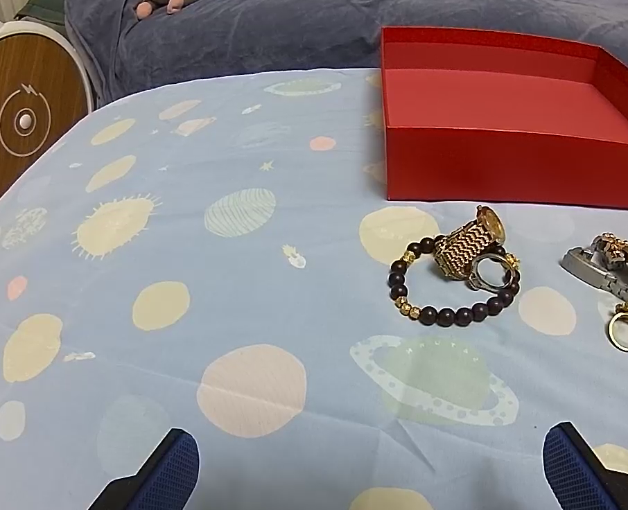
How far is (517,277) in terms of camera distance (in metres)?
0.196

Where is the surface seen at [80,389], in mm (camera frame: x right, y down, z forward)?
(-122, 63, 189)

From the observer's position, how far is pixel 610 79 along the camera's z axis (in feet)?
1.120

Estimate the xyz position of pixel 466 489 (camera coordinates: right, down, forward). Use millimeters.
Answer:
(54, 84, 131)

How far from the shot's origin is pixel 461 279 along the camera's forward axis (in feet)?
0.671

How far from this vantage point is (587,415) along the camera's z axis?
0.462ft

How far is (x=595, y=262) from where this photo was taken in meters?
0.200

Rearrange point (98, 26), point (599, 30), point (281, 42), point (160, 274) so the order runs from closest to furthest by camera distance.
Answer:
point (160, 274) < point (599, 30) < point (281, 42) < point (98, 26)

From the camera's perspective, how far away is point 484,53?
38.6cm

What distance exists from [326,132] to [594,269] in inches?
8.80

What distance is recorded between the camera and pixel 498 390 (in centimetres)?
15.8

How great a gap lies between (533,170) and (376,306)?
0.125 m

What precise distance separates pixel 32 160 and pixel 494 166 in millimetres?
1038

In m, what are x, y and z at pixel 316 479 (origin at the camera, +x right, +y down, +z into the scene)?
(-0.001, 0.083, 0.144)

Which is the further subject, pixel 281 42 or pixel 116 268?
pixel 281 42

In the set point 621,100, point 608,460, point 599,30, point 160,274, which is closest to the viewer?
point 608,460

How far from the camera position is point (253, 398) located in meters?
0.174

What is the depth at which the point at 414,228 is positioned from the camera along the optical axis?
0.777 ft

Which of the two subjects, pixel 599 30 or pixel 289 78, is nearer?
pixel 289 78

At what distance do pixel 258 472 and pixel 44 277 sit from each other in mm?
216

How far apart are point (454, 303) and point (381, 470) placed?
88 mm

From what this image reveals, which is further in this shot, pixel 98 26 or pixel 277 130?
pixel 98 26

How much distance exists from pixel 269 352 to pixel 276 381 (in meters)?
0.016
